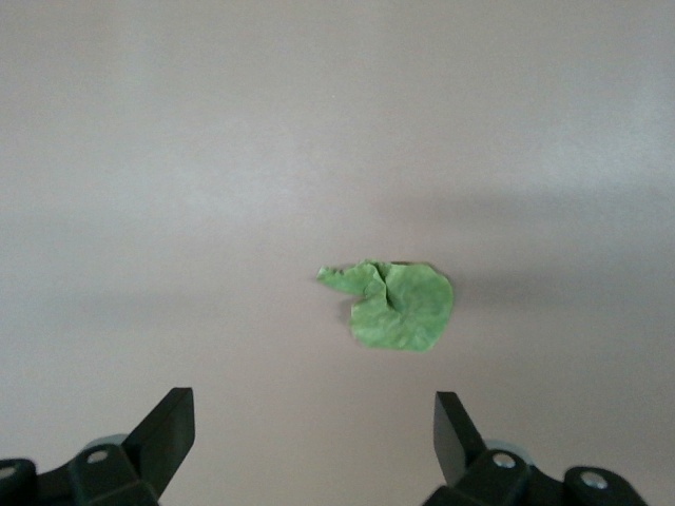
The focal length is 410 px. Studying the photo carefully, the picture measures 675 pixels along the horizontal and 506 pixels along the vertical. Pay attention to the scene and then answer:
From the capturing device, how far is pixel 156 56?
0.410 meters

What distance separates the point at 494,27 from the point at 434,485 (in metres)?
0.486

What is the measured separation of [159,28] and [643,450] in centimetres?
67.2

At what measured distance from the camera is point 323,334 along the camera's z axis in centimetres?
44.3

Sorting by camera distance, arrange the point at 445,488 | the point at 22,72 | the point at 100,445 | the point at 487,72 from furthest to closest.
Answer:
the point at 22,72 > the point at 487,72 > the point at 100,445 > the point at 445,488

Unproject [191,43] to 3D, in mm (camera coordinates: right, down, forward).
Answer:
(-150, -214, 406)

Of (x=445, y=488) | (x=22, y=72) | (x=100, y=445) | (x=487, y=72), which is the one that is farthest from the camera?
(x=22, y=72)

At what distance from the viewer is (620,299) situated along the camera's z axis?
417 millimetres

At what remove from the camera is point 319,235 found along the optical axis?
16.81 inches

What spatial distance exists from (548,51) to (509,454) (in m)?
0.405

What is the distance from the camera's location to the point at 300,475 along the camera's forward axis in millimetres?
470

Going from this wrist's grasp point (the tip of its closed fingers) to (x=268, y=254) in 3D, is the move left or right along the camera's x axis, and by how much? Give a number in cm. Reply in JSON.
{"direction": "left", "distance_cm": 6.6}

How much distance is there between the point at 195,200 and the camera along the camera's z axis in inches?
16.90

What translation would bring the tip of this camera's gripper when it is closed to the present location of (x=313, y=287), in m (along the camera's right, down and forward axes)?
(-0.018, -0.031, 0.271)

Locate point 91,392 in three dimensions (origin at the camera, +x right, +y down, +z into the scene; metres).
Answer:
(-0.290, 0.157, 0.471)

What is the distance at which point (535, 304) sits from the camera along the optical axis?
42.3cm

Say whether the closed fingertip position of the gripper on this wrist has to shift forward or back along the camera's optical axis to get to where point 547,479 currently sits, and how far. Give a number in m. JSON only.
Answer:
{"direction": "back", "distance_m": 0.058}

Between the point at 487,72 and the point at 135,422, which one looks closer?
the point at 487,72

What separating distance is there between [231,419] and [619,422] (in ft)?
1.398

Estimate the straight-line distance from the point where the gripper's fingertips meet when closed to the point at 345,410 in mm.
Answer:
310

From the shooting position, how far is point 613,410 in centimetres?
43.5

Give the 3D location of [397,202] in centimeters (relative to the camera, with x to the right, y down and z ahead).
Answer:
(5.7, -5.6, 41.7)

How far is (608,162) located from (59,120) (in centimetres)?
56.1

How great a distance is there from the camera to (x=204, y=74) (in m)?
0.410

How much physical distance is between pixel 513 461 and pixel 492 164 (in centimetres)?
35.1

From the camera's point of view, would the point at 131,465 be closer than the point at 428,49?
Yes

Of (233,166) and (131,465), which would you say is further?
(233,166)
